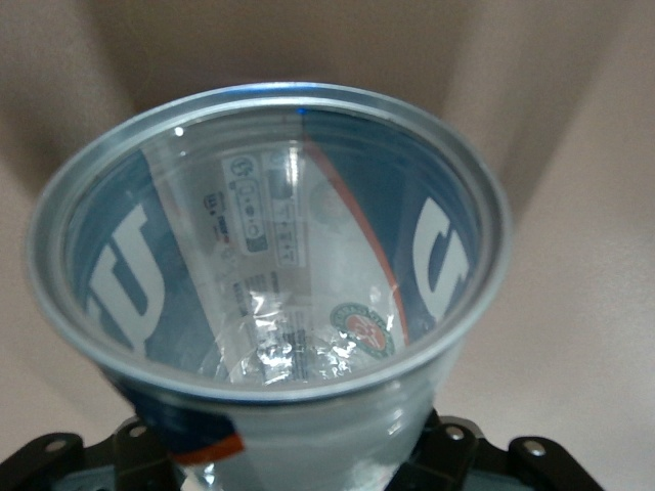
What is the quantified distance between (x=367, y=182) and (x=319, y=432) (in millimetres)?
72

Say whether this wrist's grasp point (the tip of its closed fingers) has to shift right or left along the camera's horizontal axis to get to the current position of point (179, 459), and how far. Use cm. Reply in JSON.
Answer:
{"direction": "left", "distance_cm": 2.5}

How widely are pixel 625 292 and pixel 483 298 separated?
0.283ft

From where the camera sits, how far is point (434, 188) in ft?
0.378

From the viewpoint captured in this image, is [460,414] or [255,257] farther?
[460,414]

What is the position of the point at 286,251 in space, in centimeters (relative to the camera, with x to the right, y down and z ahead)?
(-1.6, 0.0, 13.9)

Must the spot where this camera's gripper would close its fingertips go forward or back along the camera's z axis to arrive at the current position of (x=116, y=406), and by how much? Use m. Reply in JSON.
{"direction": "forward", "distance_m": 0.028}

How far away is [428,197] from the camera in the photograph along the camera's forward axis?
0.118m

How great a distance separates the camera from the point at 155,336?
0.132m

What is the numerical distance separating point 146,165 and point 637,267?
18.0 centimetres

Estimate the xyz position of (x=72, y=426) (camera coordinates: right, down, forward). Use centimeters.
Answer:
(-13.3, 9.0, 20.2)

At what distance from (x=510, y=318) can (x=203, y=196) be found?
0.451 feet

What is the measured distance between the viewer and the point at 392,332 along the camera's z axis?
15.8 centimetres

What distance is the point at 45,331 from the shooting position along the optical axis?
5.65 inches

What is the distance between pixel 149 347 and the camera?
13.1 cm

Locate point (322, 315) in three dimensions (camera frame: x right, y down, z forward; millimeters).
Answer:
(-3, 27, 162)

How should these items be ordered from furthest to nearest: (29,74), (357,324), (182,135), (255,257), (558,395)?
(558,395)
(357,324)
(255,257)
(182,135)
(29,74)

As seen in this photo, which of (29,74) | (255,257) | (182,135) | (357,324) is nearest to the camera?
(29,74)

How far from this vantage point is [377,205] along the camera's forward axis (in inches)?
4.96

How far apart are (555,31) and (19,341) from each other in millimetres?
193

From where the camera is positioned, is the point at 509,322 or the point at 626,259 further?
the point at 509,322

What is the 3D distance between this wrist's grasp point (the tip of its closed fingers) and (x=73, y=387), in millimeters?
104

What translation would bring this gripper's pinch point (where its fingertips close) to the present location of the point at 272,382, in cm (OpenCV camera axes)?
(-1.6, -0.3, 1.4)

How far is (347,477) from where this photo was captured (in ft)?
0.323

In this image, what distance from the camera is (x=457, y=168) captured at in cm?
10.9

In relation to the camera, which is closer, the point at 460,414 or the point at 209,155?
the point at 209,155

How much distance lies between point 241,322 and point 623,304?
16.8 cm
